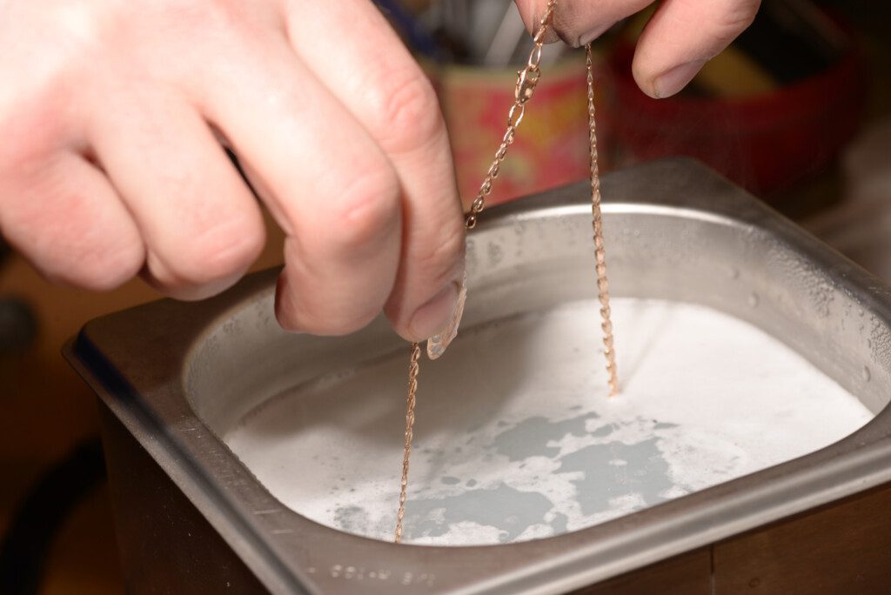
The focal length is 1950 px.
Measured from the camera, the red container is 70.4 centimeters away.
The z-distance from the camera to the gold chain at 598,238 is 43.0 centimeters.
